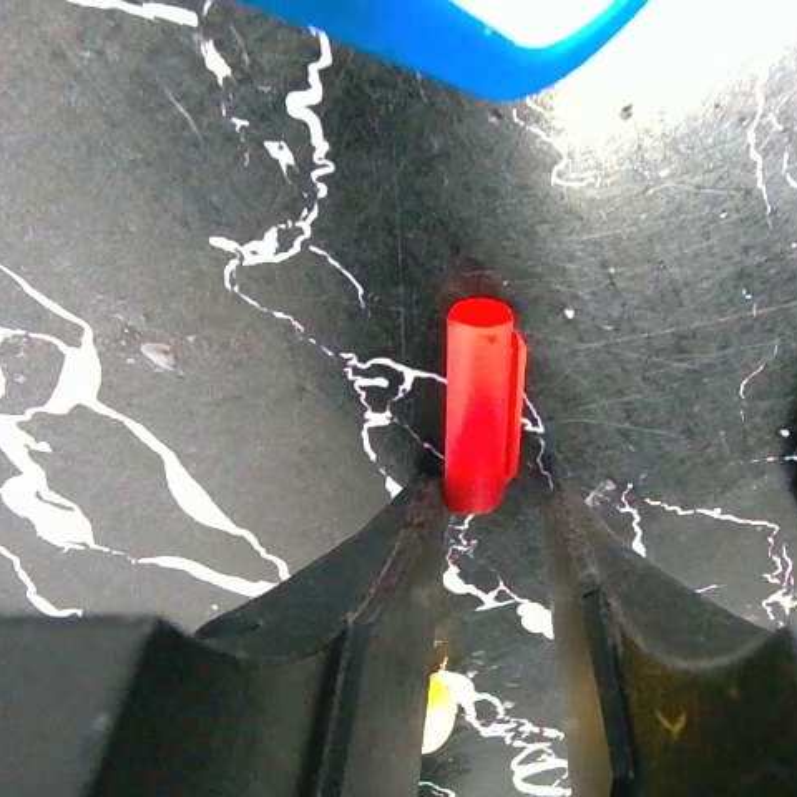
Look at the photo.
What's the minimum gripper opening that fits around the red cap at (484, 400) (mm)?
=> It measures about 14 millimeters.
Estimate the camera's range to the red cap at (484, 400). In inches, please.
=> Approximately 4.9 inches.
